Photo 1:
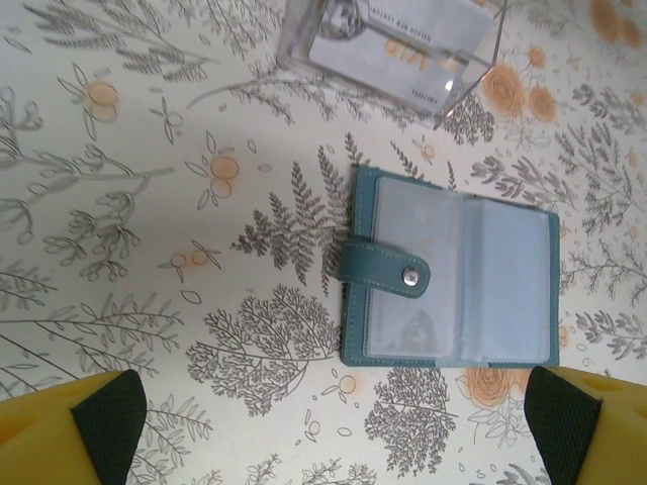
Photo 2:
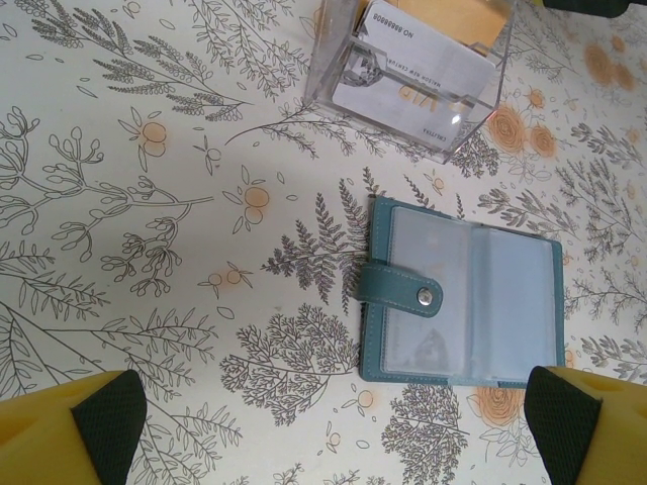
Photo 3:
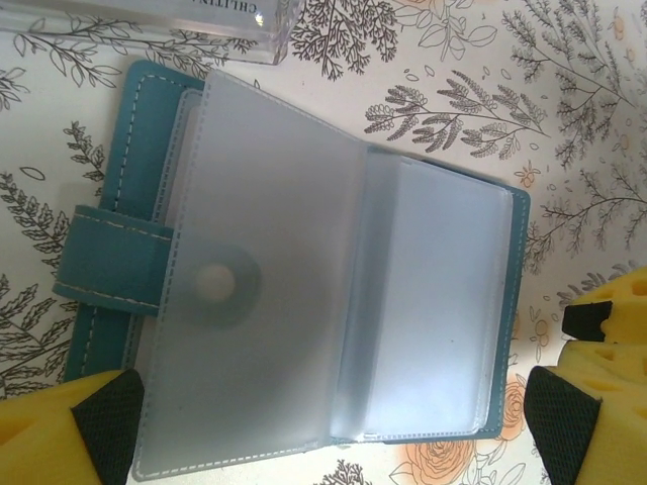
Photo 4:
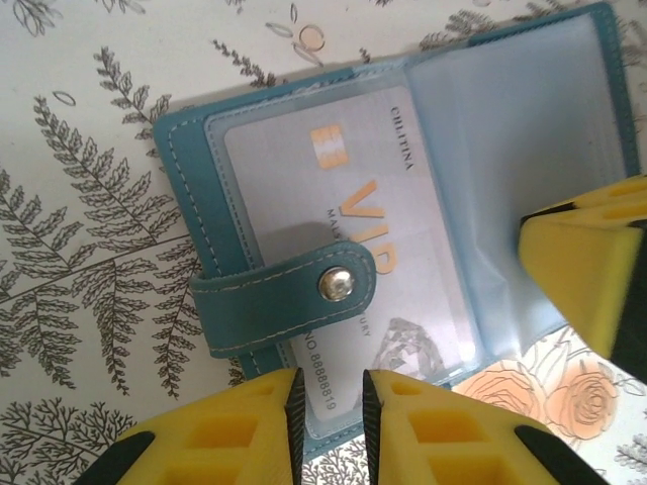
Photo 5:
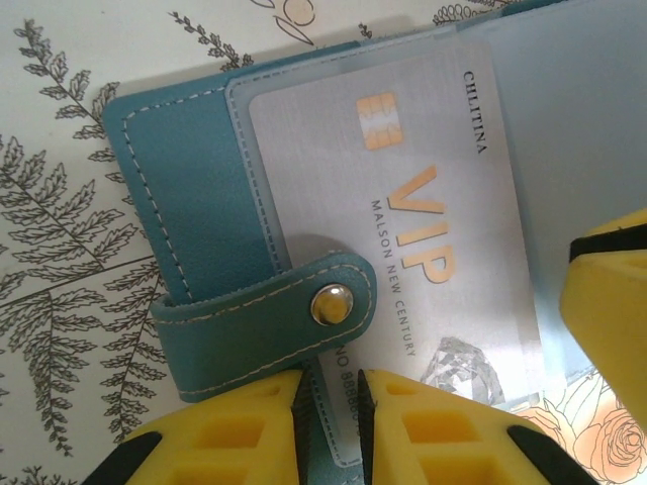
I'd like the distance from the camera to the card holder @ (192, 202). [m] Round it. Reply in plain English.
The card holder @ (192, 202) lies at roughly 0.08 m from the camera.

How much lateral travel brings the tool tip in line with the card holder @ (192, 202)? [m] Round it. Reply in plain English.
The lateral move that lines the hand up with the card holder @ (192, 202) is 0.03 m to the left.

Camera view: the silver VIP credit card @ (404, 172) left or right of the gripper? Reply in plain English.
To line up with the silver VIP credit card @ (404, 172), the gripper must shift right.

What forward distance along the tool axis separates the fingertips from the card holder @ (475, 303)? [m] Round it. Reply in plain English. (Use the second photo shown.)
The gripper's remaining advance to be level with the card holder @ (475, 303) is 0.13 m.

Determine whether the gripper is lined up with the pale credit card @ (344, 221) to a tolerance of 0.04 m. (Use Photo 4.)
Yes.

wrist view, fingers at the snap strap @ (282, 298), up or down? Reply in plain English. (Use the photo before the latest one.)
In the gripper's camera frame, the direction toward the snap strap @ (282, 298) is up.

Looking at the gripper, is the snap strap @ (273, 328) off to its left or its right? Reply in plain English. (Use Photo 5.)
Relative to the end effector, the snap strap @ (273, 328) falls on the left.

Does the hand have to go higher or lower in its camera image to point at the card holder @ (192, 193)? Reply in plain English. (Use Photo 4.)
To aim directly at the card holder @ (192, 193), the end effector must shift, in its own camera frame, up.

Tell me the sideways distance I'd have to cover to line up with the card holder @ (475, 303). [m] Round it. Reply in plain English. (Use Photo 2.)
Laterally, the card holder @ (475, 303) lies away from the gripper tips by 0.09 m to the right.

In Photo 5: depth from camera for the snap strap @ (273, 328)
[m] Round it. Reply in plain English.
Along the camera's viewing axis, the snap strap @ (273, 328) is 0.08 m out.

